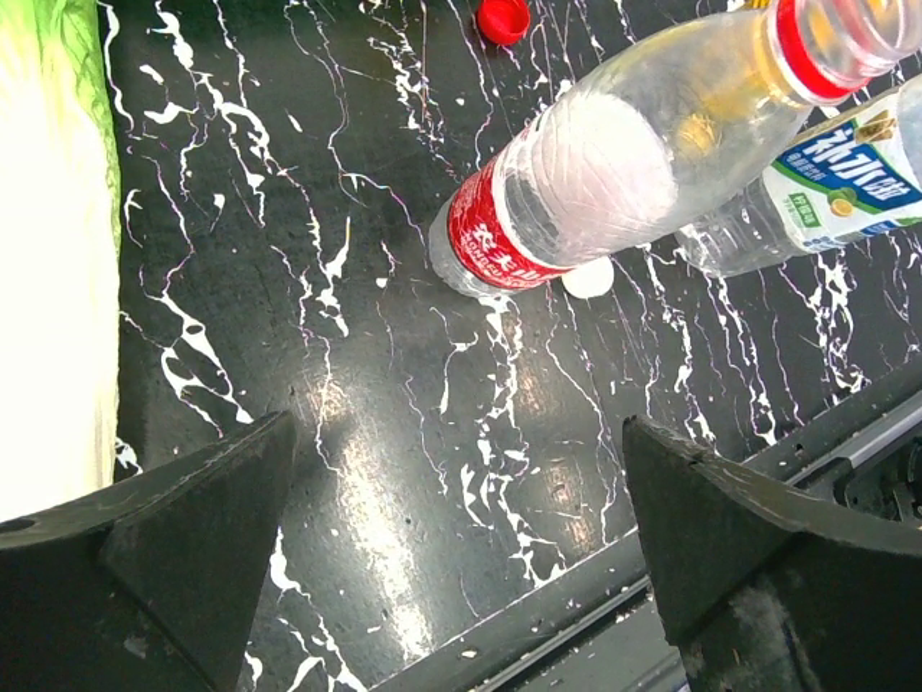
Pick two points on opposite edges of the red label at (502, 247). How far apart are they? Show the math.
Actual size ≈ 5.7 cm
Opposite edges: (462, 185), (528, 287)
Size in pixels = sqrt((528 - 462)^2 + (287 - 185)^2) = 121 px
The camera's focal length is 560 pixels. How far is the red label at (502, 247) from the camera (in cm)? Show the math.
Distance = focal length * actual size / size in pixels = 560 * 5.7 / 121 = 26.4 cm
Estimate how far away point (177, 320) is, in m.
0.265
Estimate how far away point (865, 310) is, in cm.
48.3
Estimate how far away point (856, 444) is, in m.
0.462
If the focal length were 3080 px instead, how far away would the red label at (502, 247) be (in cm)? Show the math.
Distance = focal length * actual size / size in pixels = 3080 * 5.7 / 121 = 145.1 cm
